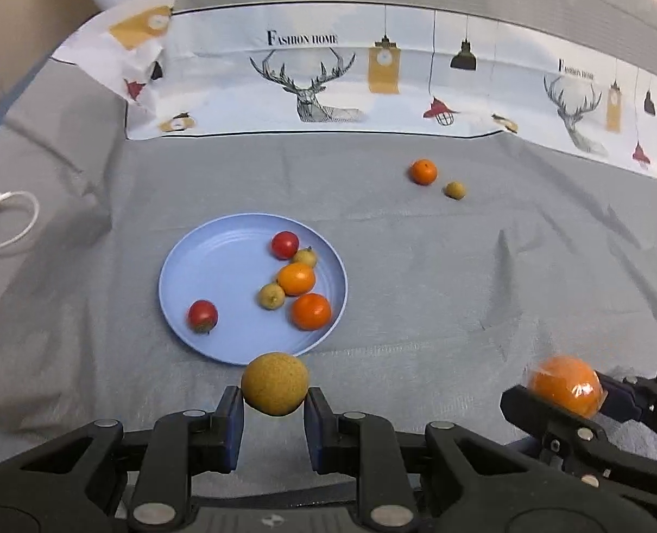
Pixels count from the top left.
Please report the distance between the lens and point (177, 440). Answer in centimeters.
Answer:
8.2 centimeters or so.
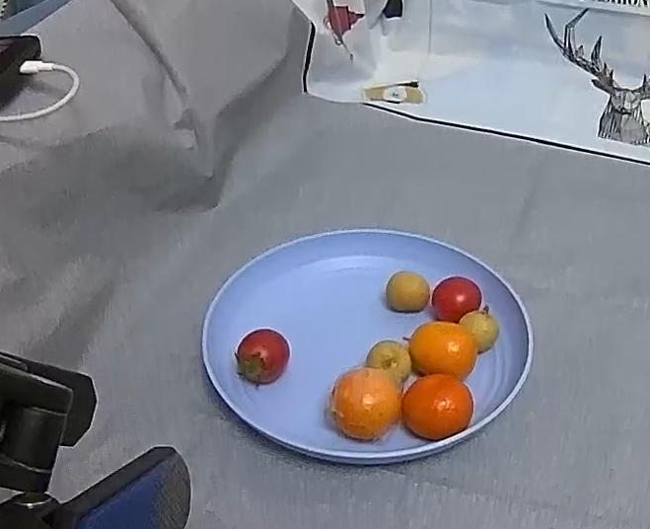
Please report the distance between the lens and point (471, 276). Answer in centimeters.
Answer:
48.7 centimeters or so.
